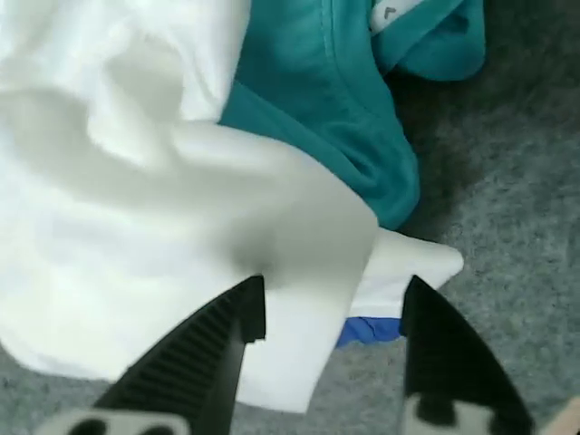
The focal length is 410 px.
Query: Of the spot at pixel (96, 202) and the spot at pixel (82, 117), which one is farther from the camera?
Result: The spot at pixel (82, 117) is deeper.
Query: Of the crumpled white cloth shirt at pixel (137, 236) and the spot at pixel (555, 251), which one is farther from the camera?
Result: The spot at pixel (555, 251) is deeper.
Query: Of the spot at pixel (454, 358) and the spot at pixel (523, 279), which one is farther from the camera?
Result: The spot at pixel (523, 279) is deeper.
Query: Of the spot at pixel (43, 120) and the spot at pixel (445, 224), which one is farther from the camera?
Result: The spot at pixel (445, 224) is deeper.
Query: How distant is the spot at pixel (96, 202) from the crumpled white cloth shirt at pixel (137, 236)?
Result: About 1.4 centimeters.
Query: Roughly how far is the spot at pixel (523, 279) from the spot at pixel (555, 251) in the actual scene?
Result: approx 1.9 centimeters
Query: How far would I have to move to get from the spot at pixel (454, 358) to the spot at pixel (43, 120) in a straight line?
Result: Best guess: 13.4 centimeters.
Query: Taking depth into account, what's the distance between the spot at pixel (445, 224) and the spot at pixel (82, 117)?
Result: Approximately 16.6 centimeters.
